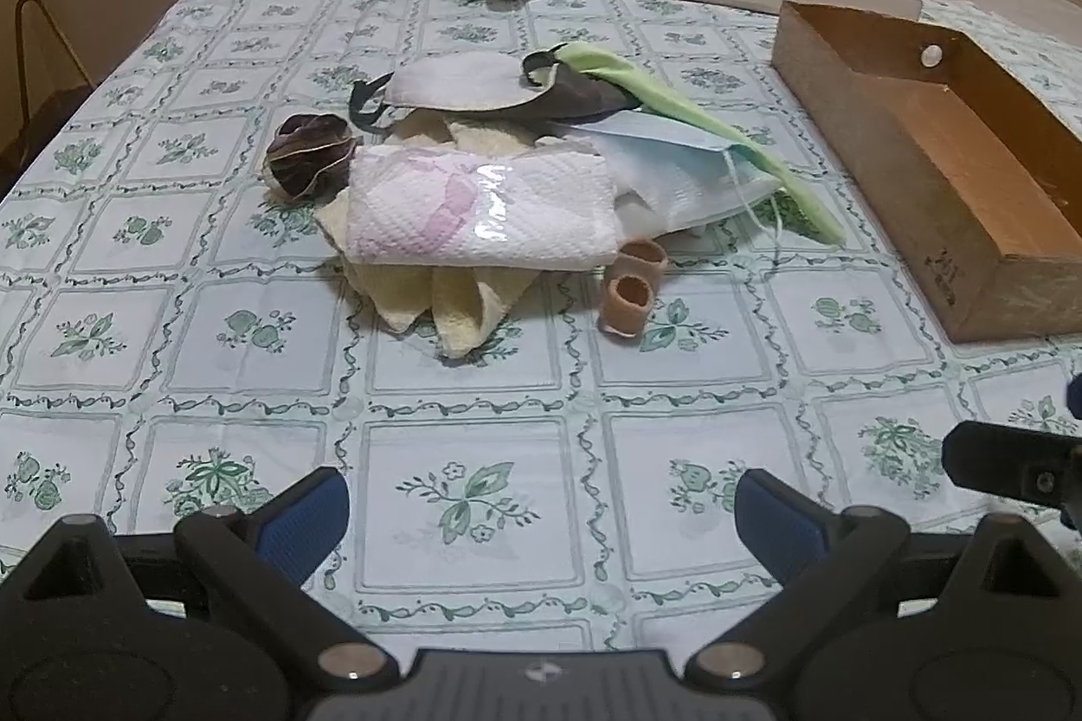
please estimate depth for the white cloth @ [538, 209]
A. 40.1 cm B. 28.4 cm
B.
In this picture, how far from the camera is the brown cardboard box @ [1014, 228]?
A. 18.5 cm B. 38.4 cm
B.
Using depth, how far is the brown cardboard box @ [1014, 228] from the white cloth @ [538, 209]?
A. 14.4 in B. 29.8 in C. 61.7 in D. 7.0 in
A.
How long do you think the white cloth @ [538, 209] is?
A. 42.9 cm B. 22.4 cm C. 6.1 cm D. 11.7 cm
D.
